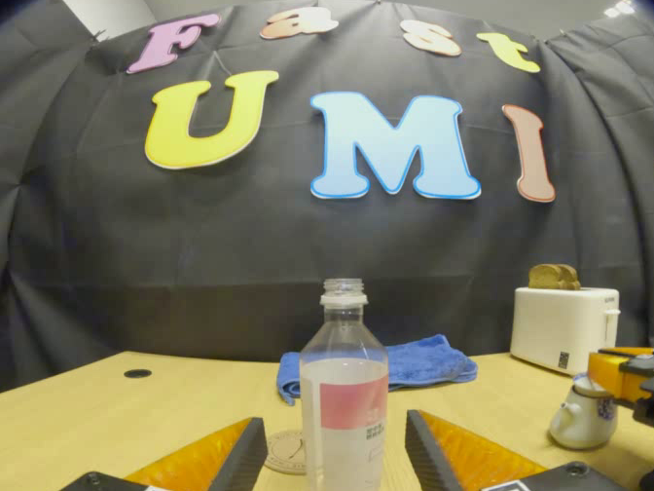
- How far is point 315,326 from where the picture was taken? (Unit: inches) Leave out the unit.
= 24.9
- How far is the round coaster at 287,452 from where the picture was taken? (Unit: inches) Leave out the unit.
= 10.3
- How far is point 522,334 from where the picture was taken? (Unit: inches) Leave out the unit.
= 21.7
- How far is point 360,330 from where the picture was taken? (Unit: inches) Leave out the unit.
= 8.1
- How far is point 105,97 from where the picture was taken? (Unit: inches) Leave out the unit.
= 28.7
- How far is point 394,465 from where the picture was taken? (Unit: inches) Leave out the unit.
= 9.3
